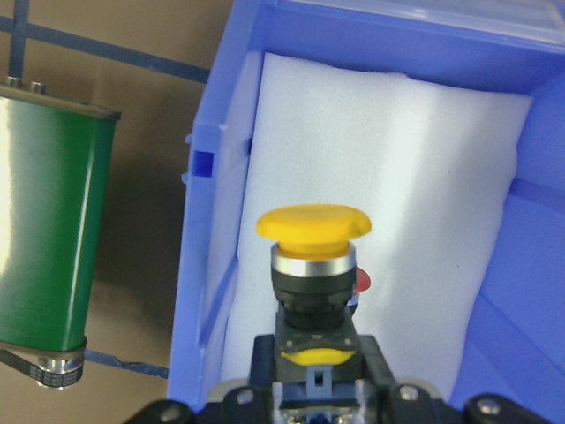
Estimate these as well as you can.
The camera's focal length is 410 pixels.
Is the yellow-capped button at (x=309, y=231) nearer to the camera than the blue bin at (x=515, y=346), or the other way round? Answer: the yellow-capped button
